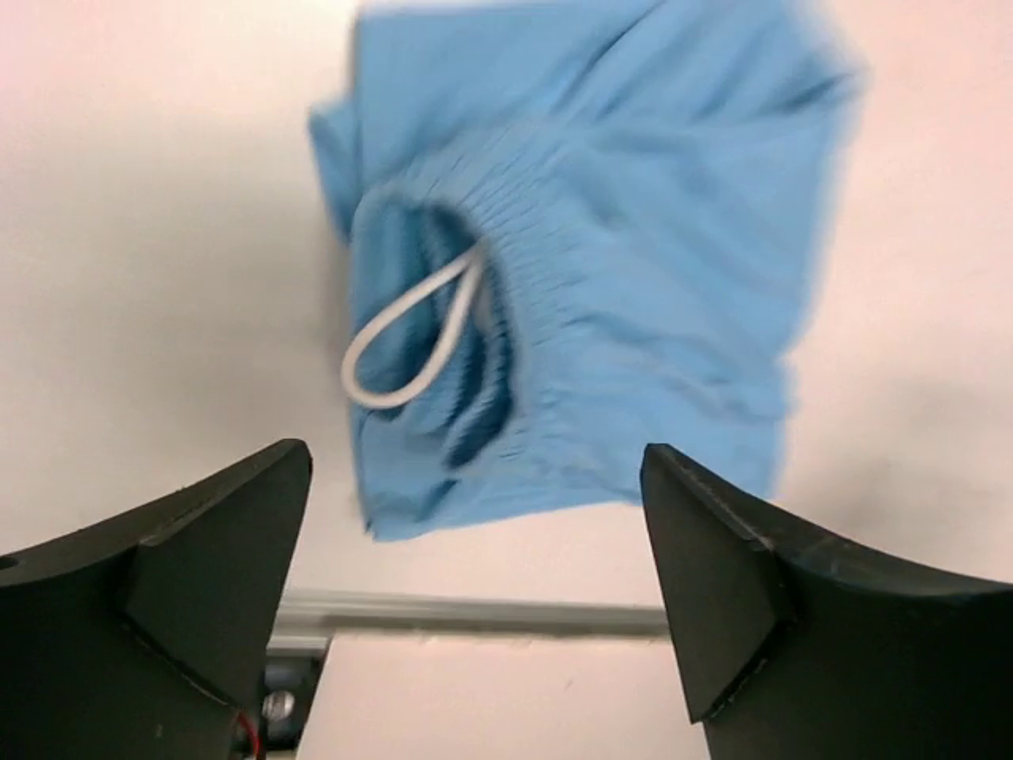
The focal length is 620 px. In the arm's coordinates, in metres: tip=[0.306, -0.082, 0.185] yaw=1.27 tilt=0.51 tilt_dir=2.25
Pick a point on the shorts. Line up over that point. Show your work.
Shorts: pixel (633, 269)
Where the gripper would land: (378, 262)
Gap right in the image ~ 0.134 m
Gap up in the image ~ -0.013 m
Image right, in the arm's axes = (cos(yaw), sin(yaw)) = (cos(1.27), sin(1.27)) = (0.296, 0.955)
Image up, in the arm's axes = (-sin(yaw), cos(yaw)) = (-0.955, 0.296)
Move = gap right * image right + gap up * image up = 0.134 * (0.296, 0.955) + (-0.013) * (-0.955, 0.296) = (0.052, 0.124) m
Goal = tip + move = (0.306, -0.082) + (0.052, 0.124) = (0.358, 0.042) m
Distance to move = sqrt(0.052**2 + 0.124**2) = 0.134 m
Lined up before moving (within 0.02 m)? 0.134 >= 0.02, so no
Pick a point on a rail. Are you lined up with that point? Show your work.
Rail: pixel (475, 613)
Where the gripper would land: (378, 262)
Gap right in the image ~ 0.046 m
Gap up in the image ~ -0.255 m
Image right, in the arm's axes = (cos(yaw), sin(yaw)) = (cos(1.27), sin(1.27)) = (0.296, 0.955)
Image up, in the arm's axes = (-sin(yaw), cos(yaw)) = (-0.955, 0.296)
Move = gap right * image right + gap up * image up = 0.046 * (0.296, 0.955) + (-0.255) * (-0.955, 0.296) = (0.257, -0.032) m
Goal = tip + move = (0.306, -0.082) + (0.257, -0.032) = (0.563, -0.114) m
Distance to move = sqrt(0.257**2 + (-0.032)**2) = 0.259 m
Lined up (within 0.02 m)? 0.259 >= 0.02, so no
